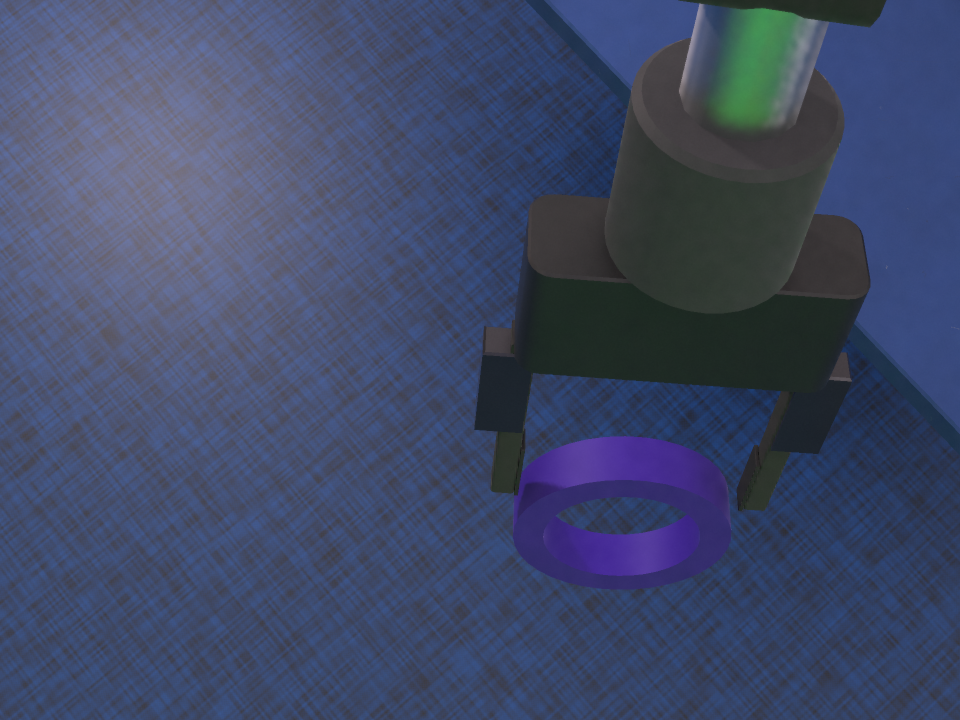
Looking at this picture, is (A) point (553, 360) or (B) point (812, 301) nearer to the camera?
(B) point (812, 301)

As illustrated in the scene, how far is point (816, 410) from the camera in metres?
0.60

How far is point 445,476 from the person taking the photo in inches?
59.86

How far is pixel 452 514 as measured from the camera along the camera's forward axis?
4.955 ft

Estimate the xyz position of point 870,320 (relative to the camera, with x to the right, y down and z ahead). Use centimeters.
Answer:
(25.1, -2.5, 90.6)

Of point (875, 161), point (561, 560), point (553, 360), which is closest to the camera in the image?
point (553, 360)

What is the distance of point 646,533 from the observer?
0.72 metres

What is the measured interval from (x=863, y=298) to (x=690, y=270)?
7.8cm

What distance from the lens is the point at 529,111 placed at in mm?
1624

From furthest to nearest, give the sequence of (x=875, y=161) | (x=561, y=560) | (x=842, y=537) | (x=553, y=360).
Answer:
(x=842, y=537)
(x=875, y=161)
(x=561, y=560)
(x=553, y=360)

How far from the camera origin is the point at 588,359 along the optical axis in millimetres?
555

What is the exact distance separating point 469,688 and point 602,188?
57.4cm

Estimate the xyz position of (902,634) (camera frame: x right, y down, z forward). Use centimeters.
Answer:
(44.3, 28.8, 147.7)

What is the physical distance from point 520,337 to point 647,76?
0.407ft

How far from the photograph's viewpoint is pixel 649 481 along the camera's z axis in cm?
64.2

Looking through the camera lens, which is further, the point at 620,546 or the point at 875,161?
the point at 875,161

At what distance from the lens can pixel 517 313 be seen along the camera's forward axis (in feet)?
1.85

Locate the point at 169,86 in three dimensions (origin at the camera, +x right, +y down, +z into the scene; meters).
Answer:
(-0.361, -0.318, 1.634)

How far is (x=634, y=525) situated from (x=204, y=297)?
53.7 centimetres

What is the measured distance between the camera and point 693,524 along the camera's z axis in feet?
2.29

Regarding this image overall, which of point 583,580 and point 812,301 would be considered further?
point 583,580

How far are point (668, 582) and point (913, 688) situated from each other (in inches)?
33.73
